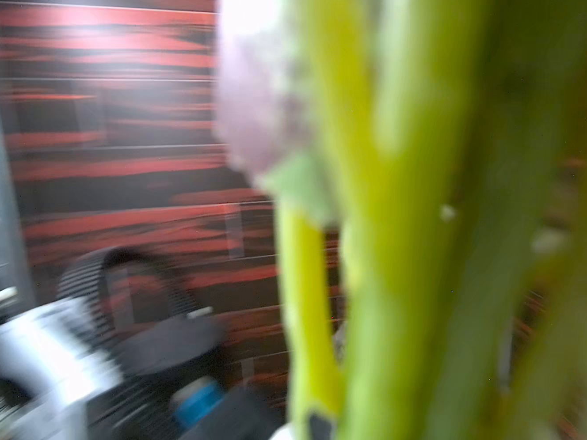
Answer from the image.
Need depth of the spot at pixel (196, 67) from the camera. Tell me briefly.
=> The spot at pixel (196, 67) sits 0.590 meters from the camera.
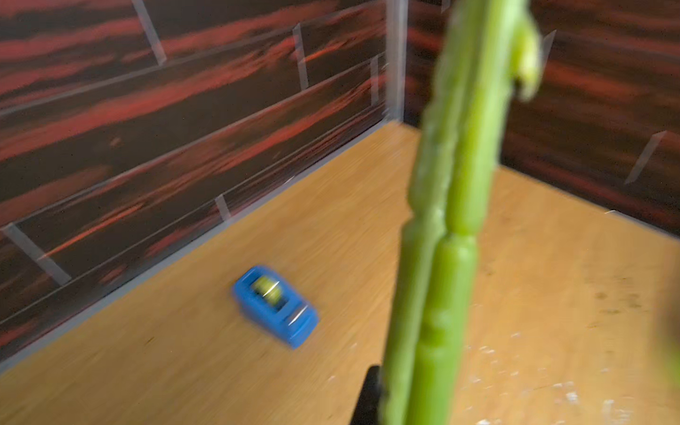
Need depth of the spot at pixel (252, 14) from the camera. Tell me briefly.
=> The spot at pixel (252, 14) sits 0.493 meters from the camera.
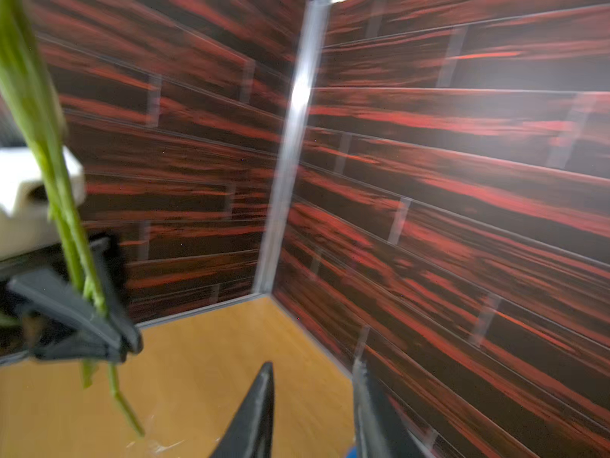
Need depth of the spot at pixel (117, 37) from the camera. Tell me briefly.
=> The spot at pixel (117, 37) sits 0.526 meters from the camera.
